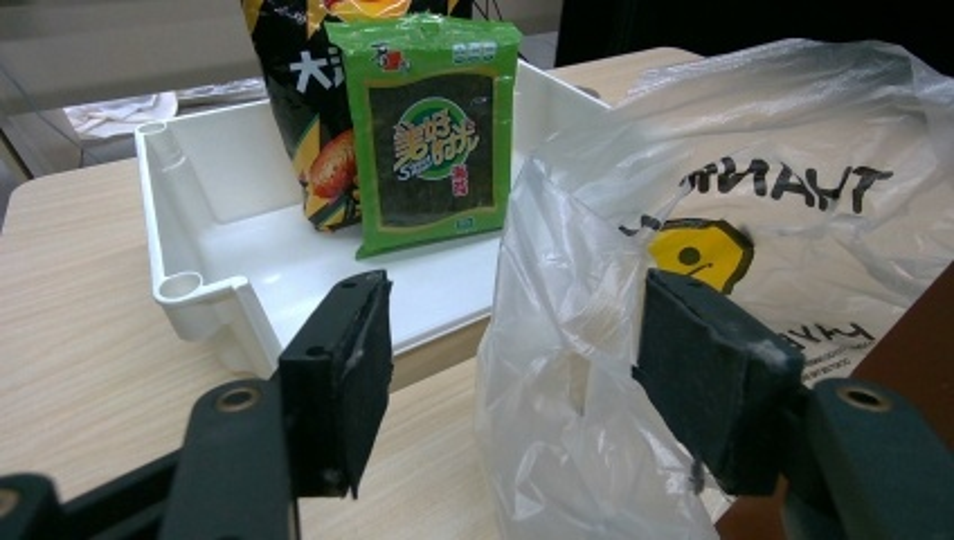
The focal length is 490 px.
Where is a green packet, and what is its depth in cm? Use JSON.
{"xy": [428, 61], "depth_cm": 27.9}
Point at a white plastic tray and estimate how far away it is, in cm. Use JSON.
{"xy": [244, 196], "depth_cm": 36.0}
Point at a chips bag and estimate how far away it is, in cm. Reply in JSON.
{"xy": [302, 73], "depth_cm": 28.2}
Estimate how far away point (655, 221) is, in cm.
24.8
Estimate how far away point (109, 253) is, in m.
0.336
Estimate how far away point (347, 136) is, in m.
0.304
